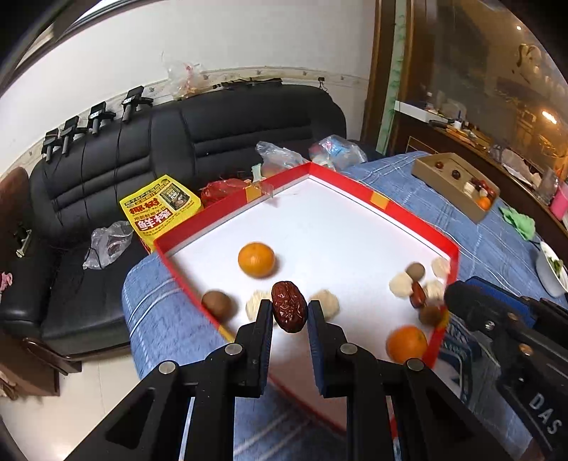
the depth at the wrinkled dark red date at (289, 305)? Reply in plain English.
Approximately 11.6cm.
Looking at this photo, what's the depth of the red-rimmed white tray at (419, 223)? Reply in plain English.
The red-rimmed white tray at (419, 223) sits about 26.0cm away.
How far is the spot at pixel (159, 177) from me, looking through this camera? Reply in plain English.
82.5cm.
Give me the depth of the black sofa at (177, 149). Reply in plain English.
The black sofa at (177, 149) sits about 81.1cm away.
Estimate the distance that separates the wrinkled dark red date at (289, 305) and the spot at pixel (242, 221). Reply in plain English.
Close to 16.3cm.
